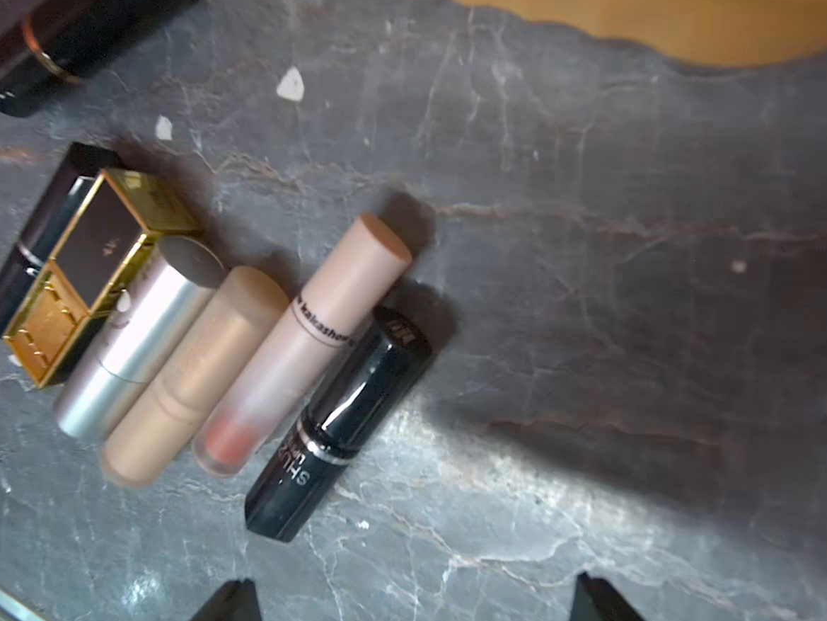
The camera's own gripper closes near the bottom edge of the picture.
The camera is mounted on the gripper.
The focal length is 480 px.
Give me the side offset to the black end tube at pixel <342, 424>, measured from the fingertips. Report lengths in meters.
0.020 m left

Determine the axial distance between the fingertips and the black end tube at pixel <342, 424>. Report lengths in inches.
1.8 in

